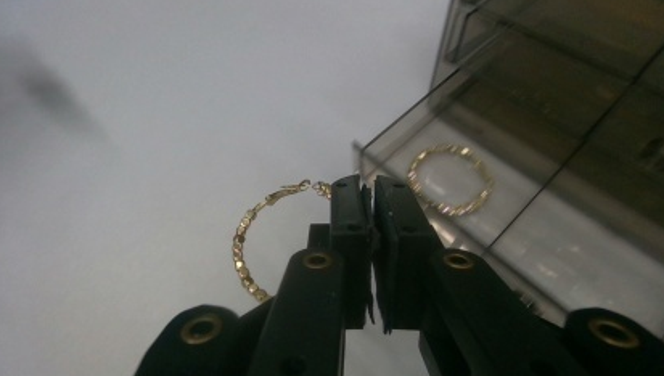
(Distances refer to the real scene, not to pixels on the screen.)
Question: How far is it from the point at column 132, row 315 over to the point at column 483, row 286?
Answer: Estimated: 6.6 inches.

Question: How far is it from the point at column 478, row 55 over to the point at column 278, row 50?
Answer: Estimated: 6.0 inches.

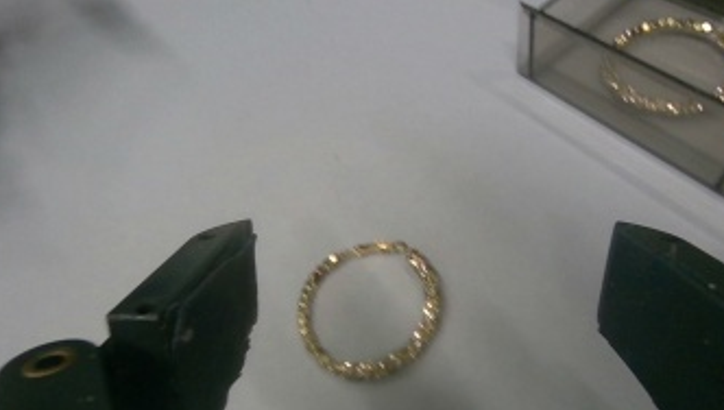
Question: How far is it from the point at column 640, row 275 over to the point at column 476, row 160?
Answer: Estimated: 3.5 inches.

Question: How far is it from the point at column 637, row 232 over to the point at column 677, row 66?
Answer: Estimated: 4.5 inches.

